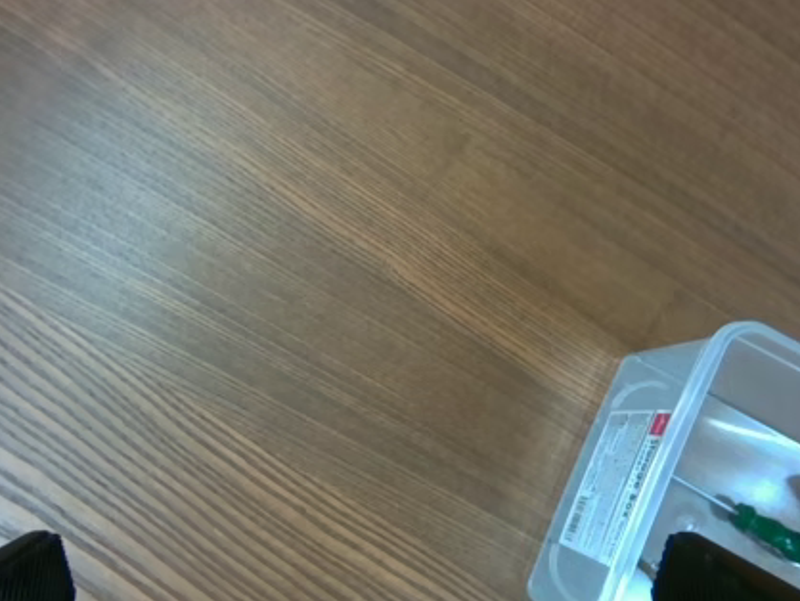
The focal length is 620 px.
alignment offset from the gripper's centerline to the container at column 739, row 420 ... 23 cm to the right / 14 cm down
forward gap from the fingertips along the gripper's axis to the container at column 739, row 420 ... 26 cm
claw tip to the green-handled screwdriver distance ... 40 cm
